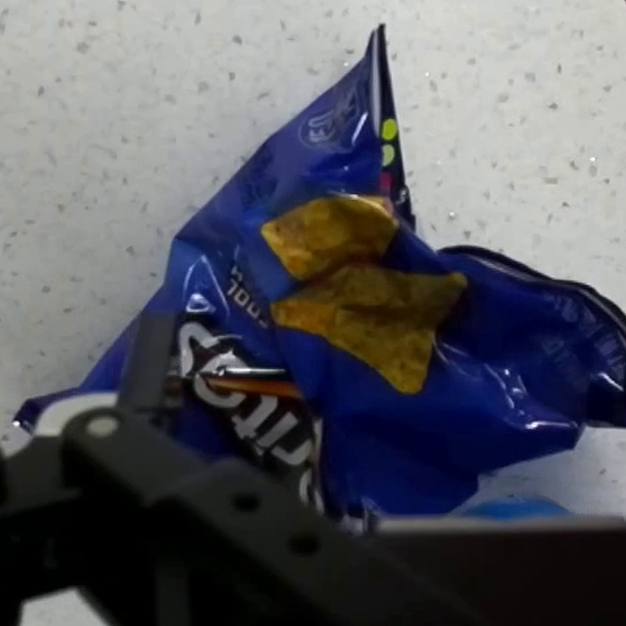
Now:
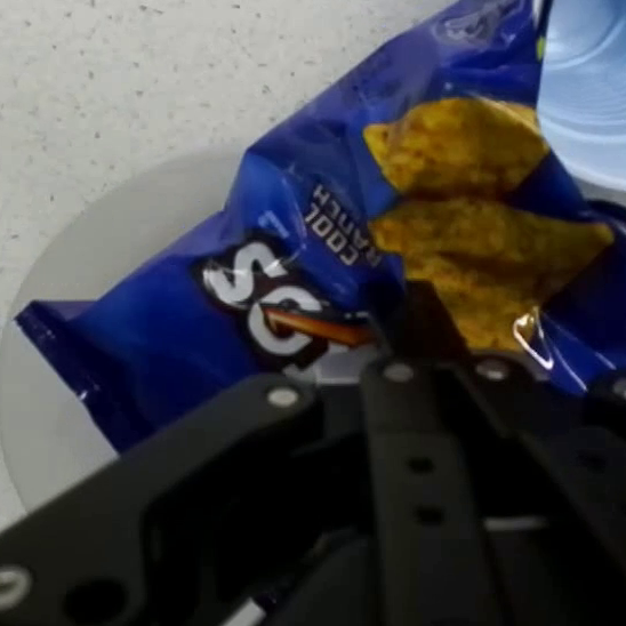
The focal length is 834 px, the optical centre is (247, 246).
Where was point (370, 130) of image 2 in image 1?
moved
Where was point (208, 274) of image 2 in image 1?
moved
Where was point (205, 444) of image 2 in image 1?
on the gripper
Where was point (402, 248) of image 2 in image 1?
moved
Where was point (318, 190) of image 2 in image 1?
moved
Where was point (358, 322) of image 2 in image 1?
moved
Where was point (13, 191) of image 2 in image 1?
out of view
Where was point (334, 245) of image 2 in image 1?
moved
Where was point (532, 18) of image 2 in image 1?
moved
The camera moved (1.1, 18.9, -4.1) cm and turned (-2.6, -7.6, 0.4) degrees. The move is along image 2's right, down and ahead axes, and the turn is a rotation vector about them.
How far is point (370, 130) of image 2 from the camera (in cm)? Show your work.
Same point in image 1: it moved, so can't triangulate
Estimated depth ≈ 16.1 cm
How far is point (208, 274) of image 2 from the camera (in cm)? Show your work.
Same point in image 1: it moved, so can't triangulate
Estimated depth ≈ 17.0 cm
